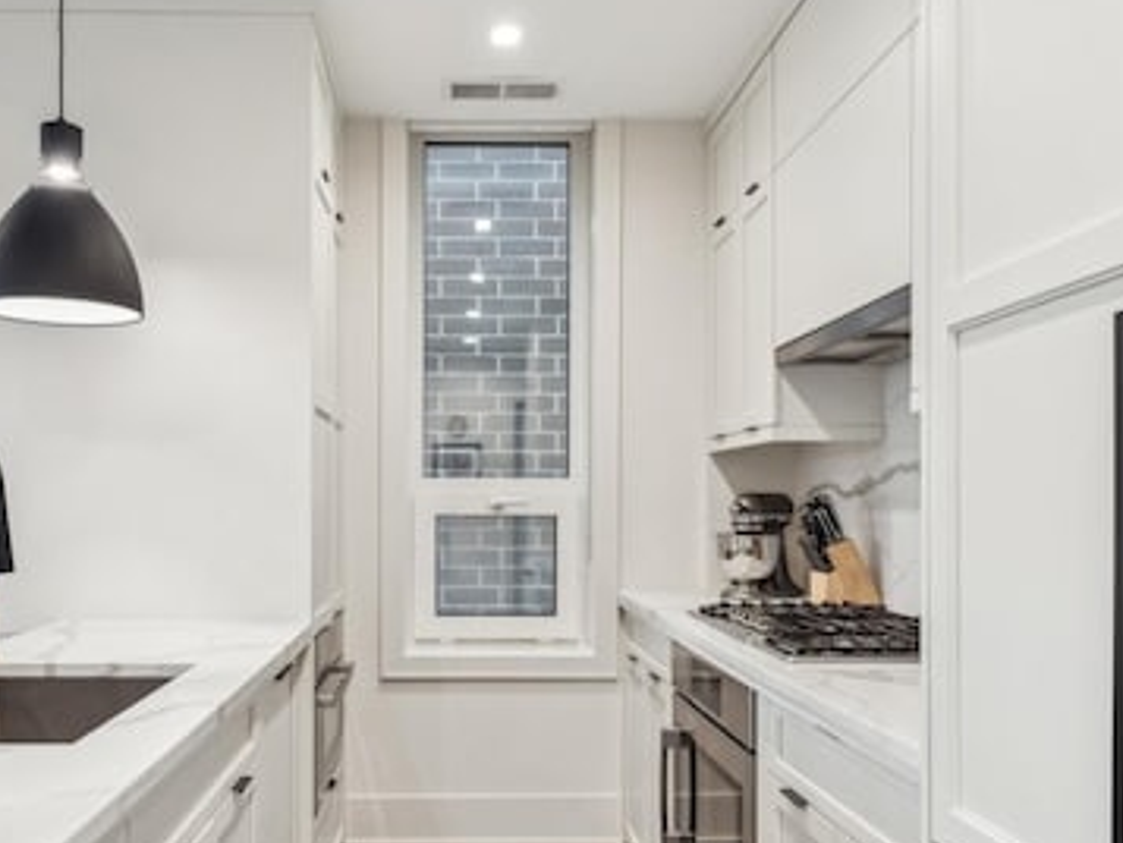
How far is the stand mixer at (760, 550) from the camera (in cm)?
326.8
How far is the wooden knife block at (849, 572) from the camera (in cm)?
288.3
